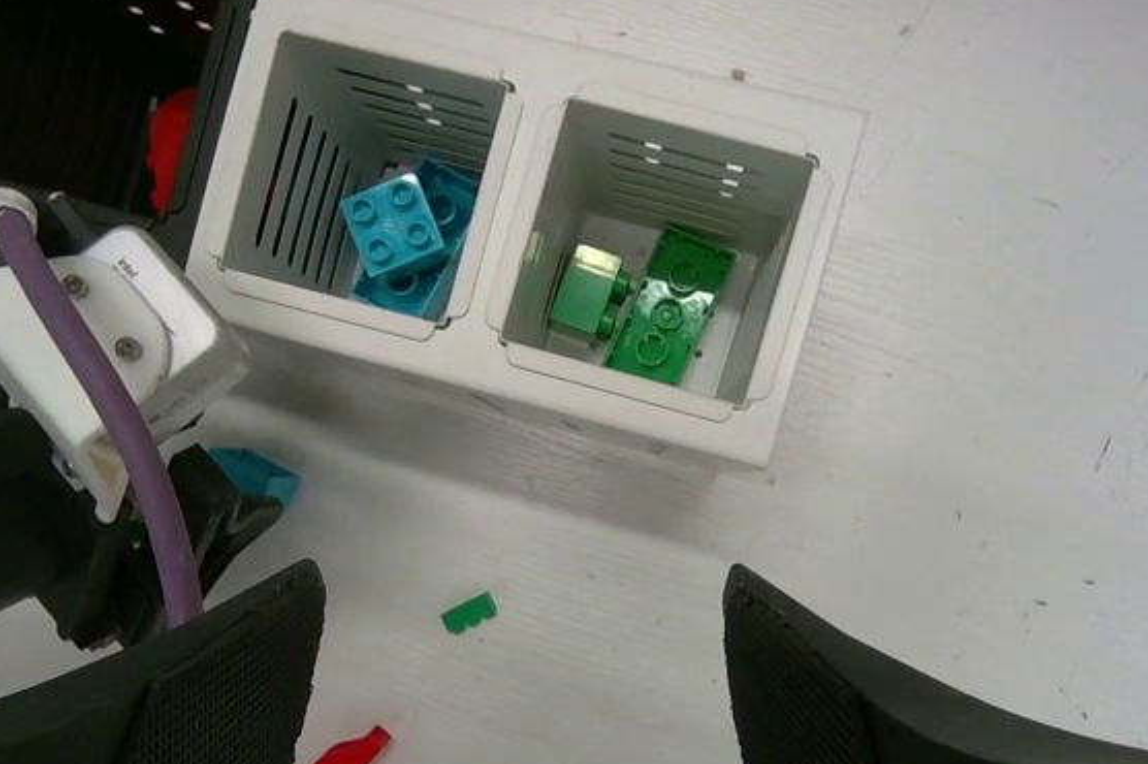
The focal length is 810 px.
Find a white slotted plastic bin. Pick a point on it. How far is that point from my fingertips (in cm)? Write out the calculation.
Where the fingertips would meet: at (519, 583), depth: about 14.9 cm
White slotted plastic bin: at (601, 149), depth: about 26.7 cm
Forward = object depth - fingertip depth = 26.7 - 14.9 = 11.8 cm
Right of the fingertips: about 2.2 cm
Down from the fingertips: about -13.0 cm
Straight-line distance = sqrt(forward^2 + right^2 + down^2) = sqrt(11.8^2 + 2.2^2 + (-13.0)^2) = 17.7 cm
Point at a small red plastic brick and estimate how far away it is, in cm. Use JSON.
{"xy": [349, 758], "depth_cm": 37.0}
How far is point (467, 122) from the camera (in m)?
0.277
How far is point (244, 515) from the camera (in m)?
0.312
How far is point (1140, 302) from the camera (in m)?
0.343
